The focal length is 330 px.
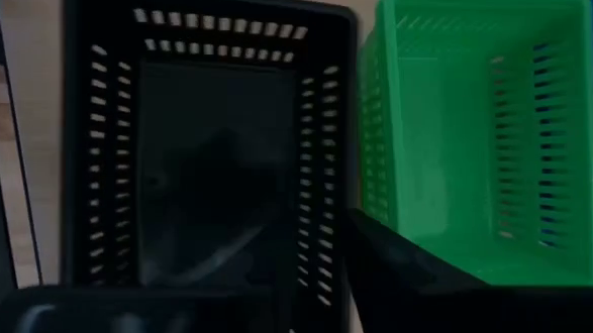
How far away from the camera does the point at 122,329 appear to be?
34 mm

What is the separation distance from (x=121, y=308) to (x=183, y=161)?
9.08 inches

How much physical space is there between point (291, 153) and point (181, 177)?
3.46 inches

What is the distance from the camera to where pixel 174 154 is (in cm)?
25.1

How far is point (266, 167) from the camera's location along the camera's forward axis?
0.263 m

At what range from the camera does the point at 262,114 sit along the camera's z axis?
26.1 cm

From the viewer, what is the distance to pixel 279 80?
263mm

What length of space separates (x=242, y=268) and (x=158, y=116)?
21.2cm

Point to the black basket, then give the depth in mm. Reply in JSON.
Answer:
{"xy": [212, 163], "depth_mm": 257}

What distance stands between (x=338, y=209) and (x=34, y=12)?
0.300 metres

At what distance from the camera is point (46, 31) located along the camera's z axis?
0.274 metres

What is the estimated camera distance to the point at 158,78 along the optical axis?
24.9cm

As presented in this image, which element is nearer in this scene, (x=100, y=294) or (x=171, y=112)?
(x=100, y=294)

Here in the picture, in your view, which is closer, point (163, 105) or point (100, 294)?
point (100, 294)

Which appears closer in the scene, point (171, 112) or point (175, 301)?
point (175, 301)

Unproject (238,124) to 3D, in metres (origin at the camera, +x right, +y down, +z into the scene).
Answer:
(-0.046, -0.033, 0.259)

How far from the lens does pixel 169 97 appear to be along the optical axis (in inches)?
9.85

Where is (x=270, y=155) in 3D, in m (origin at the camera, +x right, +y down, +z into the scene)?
(-0.021, -0.008, 0.263)
